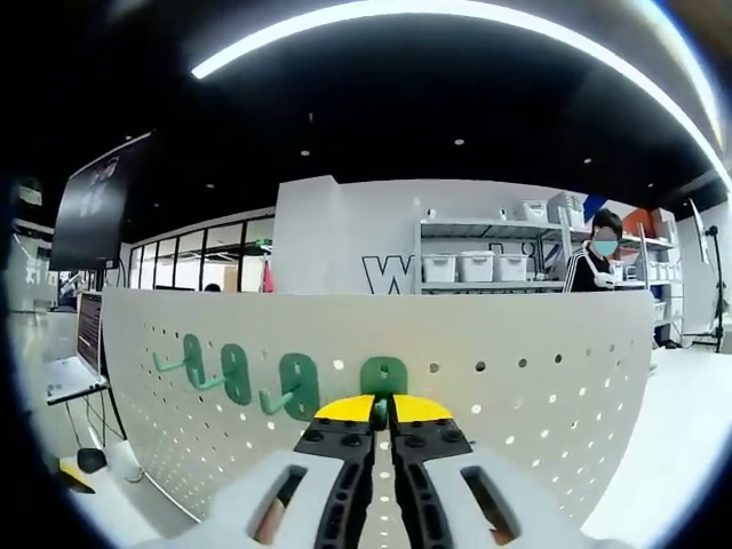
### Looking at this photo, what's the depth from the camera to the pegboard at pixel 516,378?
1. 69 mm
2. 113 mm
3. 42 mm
2

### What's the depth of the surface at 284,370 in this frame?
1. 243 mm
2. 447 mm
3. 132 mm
3

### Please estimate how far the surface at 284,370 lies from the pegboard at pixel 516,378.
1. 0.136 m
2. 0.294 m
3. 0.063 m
1

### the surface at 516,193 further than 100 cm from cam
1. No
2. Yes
2

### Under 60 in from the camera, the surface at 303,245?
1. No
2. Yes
1

